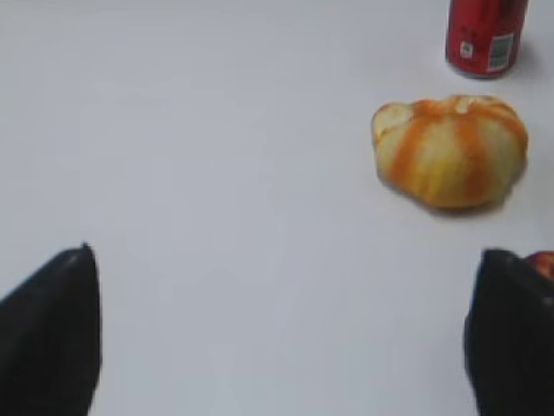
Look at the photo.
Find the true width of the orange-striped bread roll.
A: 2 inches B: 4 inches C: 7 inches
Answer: B
